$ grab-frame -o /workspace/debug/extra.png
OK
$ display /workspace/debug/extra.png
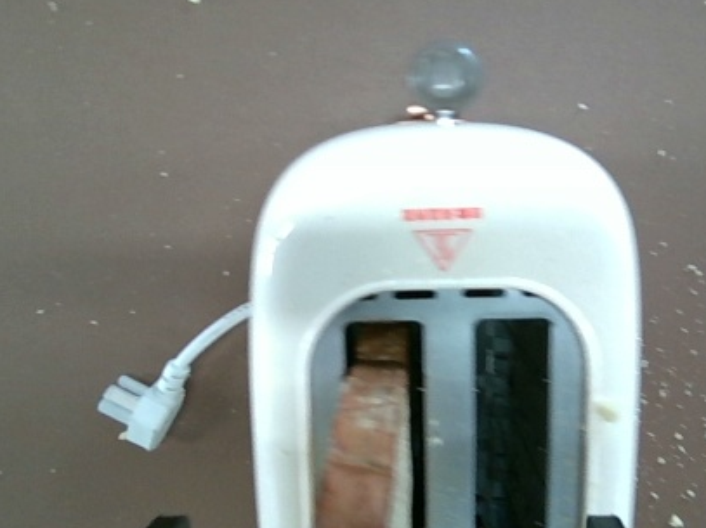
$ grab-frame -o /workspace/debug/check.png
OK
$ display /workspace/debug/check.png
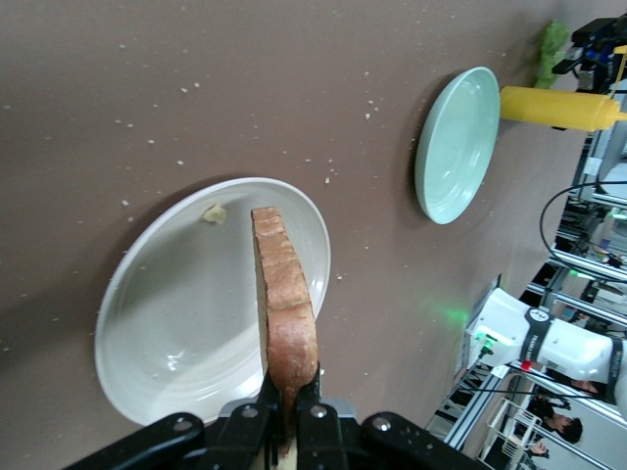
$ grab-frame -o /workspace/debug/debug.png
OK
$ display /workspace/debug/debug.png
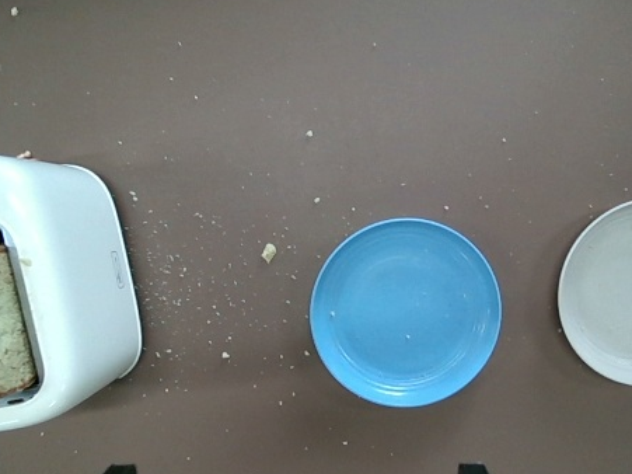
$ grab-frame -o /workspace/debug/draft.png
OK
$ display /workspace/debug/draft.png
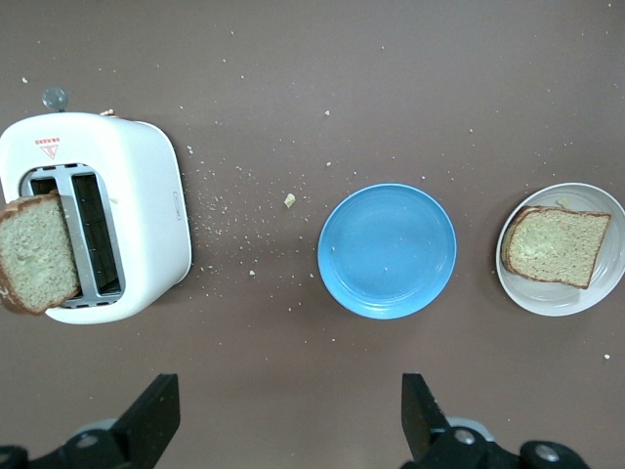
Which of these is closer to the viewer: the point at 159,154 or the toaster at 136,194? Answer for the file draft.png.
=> The toaster at 136,194.
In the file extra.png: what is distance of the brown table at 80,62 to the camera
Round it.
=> 14 inches.
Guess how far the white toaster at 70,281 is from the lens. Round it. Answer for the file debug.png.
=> 18 inches.
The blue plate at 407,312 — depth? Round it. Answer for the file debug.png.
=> 22 inches.
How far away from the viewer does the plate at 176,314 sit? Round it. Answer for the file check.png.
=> 11 inches.
